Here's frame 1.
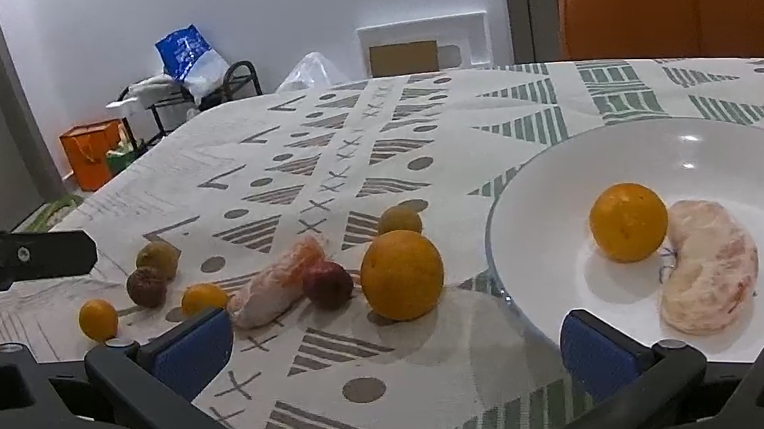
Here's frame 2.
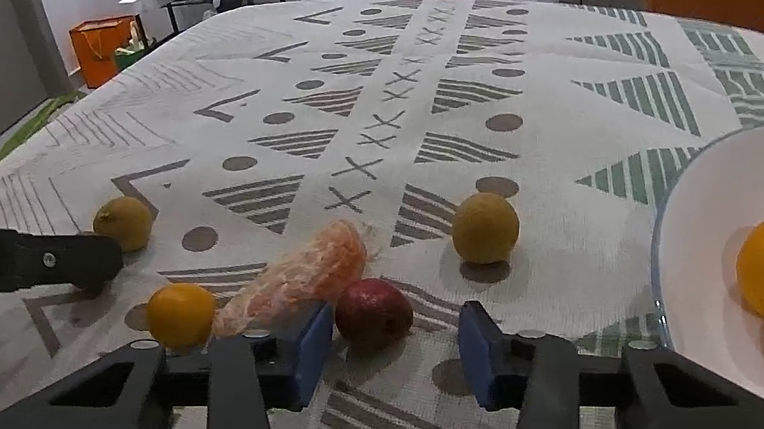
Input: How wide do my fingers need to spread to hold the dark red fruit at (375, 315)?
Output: Roughly 2.4 cm.
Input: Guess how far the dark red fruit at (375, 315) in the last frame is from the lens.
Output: Its depth is about 15.9 cm.
